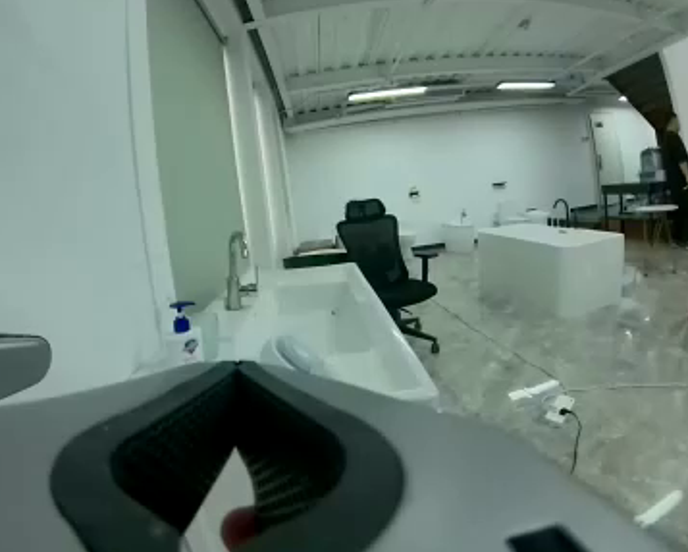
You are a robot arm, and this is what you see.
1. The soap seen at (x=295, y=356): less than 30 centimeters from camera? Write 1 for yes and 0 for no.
0
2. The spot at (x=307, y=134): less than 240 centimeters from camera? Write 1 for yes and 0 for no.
0
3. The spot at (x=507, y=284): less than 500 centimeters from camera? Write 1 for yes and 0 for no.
1
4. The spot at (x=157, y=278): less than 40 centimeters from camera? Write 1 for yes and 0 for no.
0
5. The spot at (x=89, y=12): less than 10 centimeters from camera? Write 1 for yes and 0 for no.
0
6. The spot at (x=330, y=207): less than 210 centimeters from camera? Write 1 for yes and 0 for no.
0
